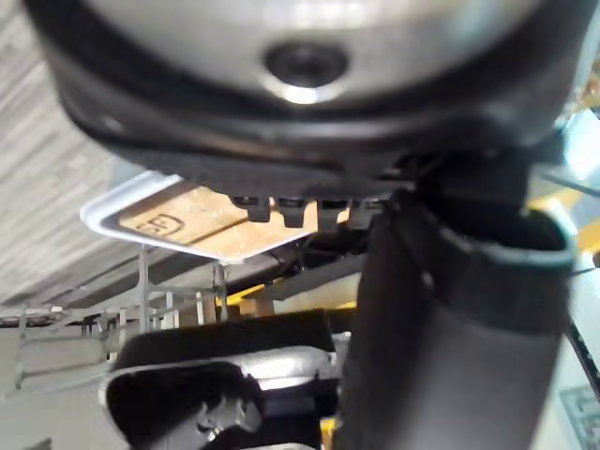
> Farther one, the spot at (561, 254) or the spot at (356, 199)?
The spot at (356, 199)
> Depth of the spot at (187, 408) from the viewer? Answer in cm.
17.1 cm
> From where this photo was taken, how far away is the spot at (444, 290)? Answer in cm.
4.6 cm
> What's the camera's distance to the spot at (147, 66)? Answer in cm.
4.1 cm
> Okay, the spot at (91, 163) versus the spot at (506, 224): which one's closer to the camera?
The spot at (506, 224)
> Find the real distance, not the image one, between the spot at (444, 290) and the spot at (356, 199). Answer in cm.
4.9 cm
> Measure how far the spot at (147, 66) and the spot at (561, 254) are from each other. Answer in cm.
6.8 cm
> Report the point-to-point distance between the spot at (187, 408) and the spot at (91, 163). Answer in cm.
126.7 cm
